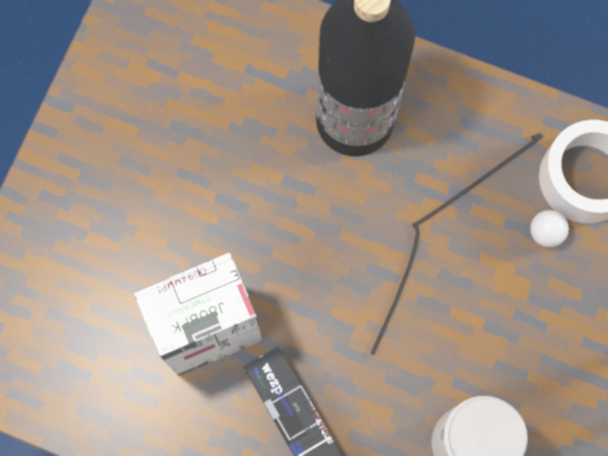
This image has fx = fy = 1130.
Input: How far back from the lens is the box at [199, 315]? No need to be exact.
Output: 1037 millimeters.
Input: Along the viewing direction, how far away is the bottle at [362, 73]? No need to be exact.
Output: 1016 millimeters.
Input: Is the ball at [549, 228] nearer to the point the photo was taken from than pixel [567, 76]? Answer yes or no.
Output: Yes.
